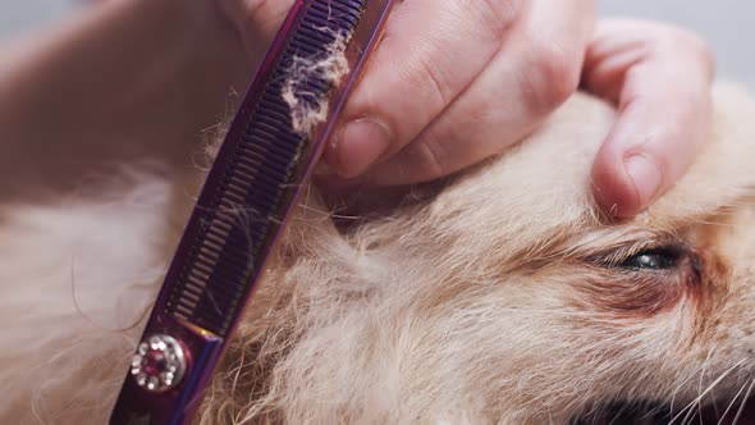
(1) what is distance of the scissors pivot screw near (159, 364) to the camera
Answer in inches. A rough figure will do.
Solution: It's 9 in away.
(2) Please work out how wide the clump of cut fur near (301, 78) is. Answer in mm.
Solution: roughly 12 mm
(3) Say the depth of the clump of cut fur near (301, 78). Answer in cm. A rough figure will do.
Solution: That's 23 cm.
